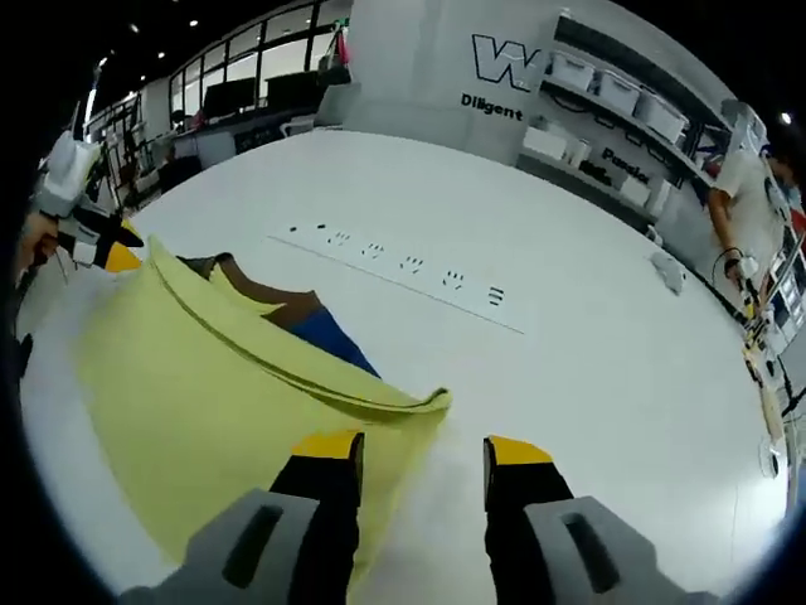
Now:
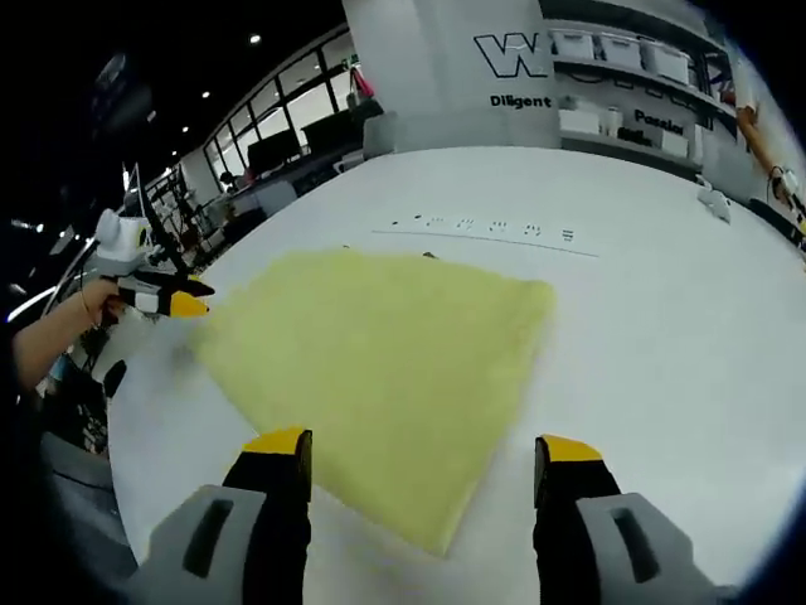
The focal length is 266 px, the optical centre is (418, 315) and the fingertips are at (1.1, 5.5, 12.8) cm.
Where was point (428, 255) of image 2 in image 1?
[312, 295]
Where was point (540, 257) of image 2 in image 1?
[451, 324]
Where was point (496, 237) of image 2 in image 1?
[404, 281]
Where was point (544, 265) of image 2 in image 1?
[453, 336]
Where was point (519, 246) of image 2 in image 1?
[429, 301]
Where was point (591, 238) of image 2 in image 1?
[522, 306]
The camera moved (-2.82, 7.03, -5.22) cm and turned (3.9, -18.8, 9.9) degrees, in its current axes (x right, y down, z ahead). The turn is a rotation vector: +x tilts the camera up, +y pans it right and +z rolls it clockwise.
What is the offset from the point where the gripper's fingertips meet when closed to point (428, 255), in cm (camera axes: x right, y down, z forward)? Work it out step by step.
Match in image 1: (312, 295)
Lens distortion: small
Corrected for the turn = (312, 295) rotated by (-3.9, 18.8, -9.9) degrees = (404, 324)
Disparity in y = 324 - 255 = 69 px
Pixels from centre = 324 - 315 = 9 px
Depth = (focal length × move down - pixels from centre × move ahead) / disparity = (266 × 7.03 - 9 × (-5.22)) / 69 = (1869.98 - (-46.98)) / 69 = 1916.96 / 69 = 27.8 cm
Right of the camera = (x - centre x) × depth / focal length = (428 - 418) × 27.8 / 266 = 1.0 cm
Down from the camera = (y - centre y) × depth / focal length = (255 - 315) × 27.8 / 266 = -6.3 cm
From the fingertips = (right, down, depth) - fingertips = (1.0, -6.3, 27.8) - (1.1, 5.5, 12.8) = (-0.1, -11.8, 15.0) cm
Between the fingers? no
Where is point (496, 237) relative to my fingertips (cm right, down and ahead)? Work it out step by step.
Match in image 1: (404, 281)
Lens distortion: too large to triangulate
Depth ≈ 28.2 cm
Right of the camera ≈ 8.9 cm
Down from the camera ≈ -8.8 cm
From the fingertips = (right, down, depth) - fingertips = (8.9, -8.8, 28.2) - (1.1, 5.5, 12.8) = (7.8, -14.3, 15.4) cm
Between the fingers? no
